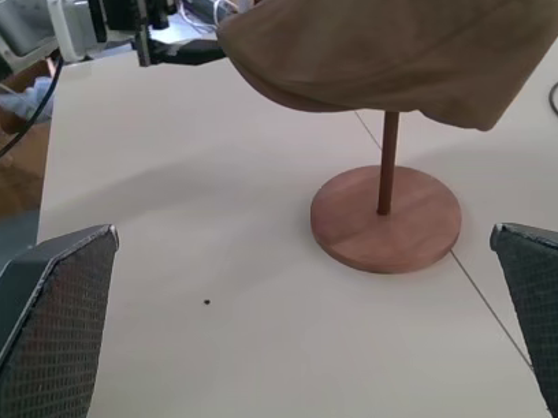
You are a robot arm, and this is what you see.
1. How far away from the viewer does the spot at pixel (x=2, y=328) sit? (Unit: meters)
About 0.060m.
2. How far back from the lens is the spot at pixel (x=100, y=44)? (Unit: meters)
It's roughly 0.424m from the lens.
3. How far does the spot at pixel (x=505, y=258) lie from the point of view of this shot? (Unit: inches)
Roughly 4.1in.
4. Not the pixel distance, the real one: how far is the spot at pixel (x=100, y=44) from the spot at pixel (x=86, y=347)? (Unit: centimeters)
approx 39.3cm
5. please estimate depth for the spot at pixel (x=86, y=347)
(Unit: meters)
Looks like 0.082m.
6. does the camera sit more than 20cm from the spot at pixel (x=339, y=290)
yes
